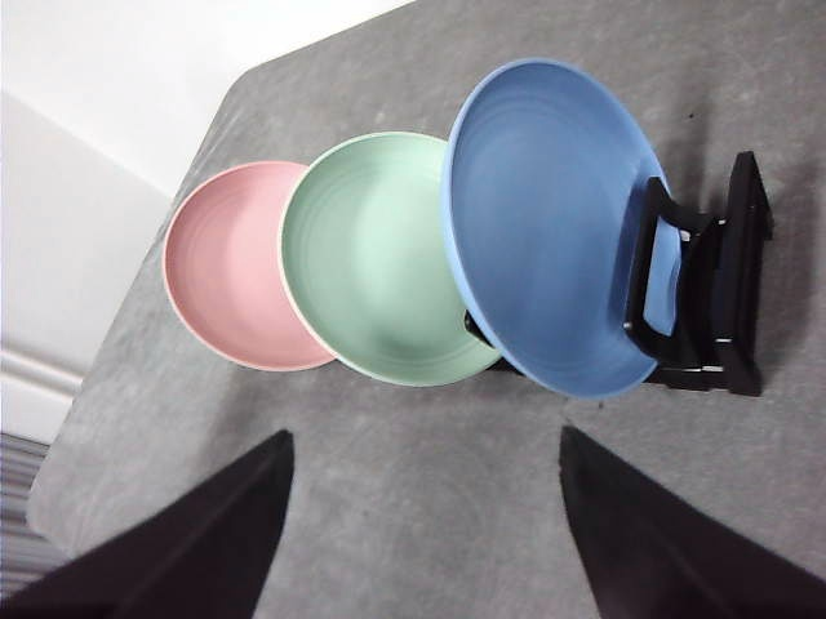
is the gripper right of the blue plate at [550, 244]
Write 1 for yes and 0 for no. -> 0
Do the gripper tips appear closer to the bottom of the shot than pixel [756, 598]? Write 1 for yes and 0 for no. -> 0
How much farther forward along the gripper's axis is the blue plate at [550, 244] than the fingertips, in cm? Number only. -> 24.6
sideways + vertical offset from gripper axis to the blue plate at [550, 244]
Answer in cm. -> 7.8 to the right, then 2.2 down
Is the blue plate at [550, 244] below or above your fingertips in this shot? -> above
